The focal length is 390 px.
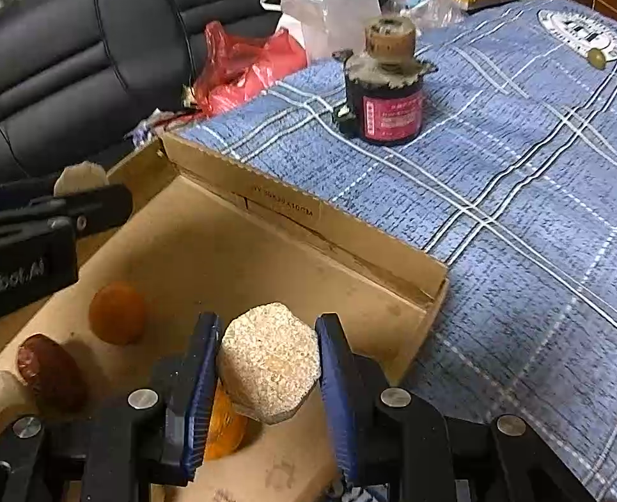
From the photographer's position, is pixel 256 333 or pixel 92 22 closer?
pixel 256 333

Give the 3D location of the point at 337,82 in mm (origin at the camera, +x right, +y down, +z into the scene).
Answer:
(27, -142, 314)

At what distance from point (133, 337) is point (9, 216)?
0.363 feet

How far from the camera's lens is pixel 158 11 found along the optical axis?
78.6 cm

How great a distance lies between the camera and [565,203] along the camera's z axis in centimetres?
22.4

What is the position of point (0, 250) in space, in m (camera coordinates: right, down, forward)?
(-0.069, 0.001, 0.069)

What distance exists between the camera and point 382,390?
0.084 metres

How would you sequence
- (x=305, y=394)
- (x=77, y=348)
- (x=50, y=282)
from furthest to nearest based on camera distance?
(x=77, y=348) > (x=305, y=394) > (x=50, y=282)

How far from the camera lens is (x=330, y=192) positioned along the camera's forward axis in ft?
0.837

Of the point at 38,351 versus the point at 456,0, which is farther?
the point at 456,0

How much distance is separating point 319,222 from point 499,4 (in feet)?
3.395

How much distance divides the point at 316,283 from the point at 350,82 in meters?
0.138

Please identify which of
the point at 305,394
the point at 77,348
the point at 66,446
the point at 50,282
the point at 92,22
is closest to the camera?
the point at 66,446

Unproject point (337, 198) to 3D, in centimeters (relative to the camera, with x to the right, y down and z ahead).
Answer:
(1.9, -3.3, 25.2)

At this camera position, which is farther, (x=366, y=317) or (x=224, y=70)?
(x=224, y=70)

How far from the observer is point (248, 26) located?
865 millimetres

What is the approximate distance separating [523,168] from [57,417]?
0.332 metres

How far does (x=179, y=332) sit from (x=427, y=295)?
129 millimetres

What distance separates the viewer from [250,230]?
0.235 metres

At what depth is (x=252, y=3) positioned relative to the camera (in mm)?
841

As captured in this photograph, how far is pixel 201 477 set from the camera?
15.6 cm

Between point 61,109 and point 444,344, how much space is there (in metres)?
1.022

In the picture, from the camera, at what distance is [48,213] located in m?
0.103
